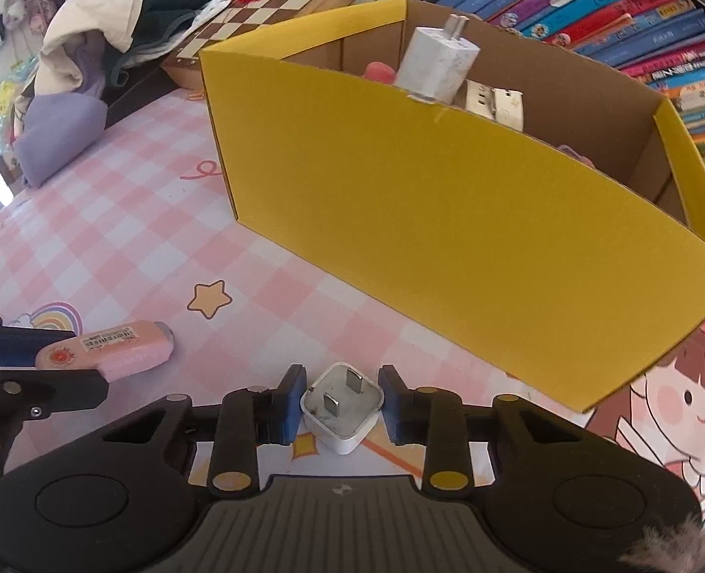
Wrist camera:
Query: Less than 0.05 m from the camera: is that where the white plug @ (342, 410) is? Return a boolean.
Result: false
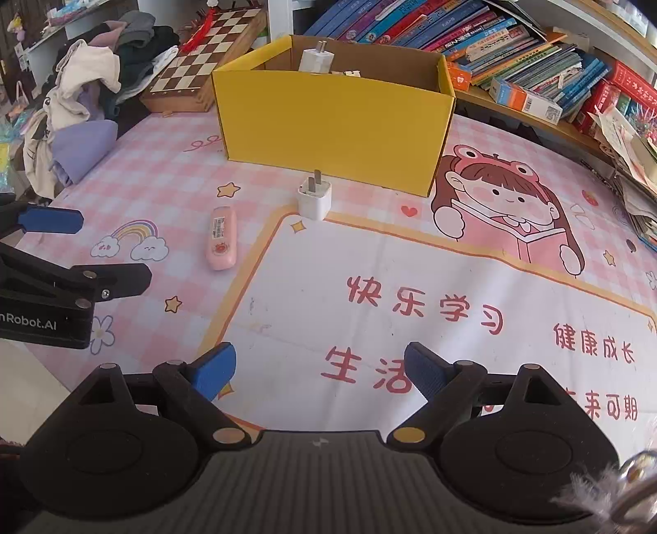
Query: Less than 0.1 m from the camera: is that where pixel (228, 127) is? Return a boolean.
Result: false
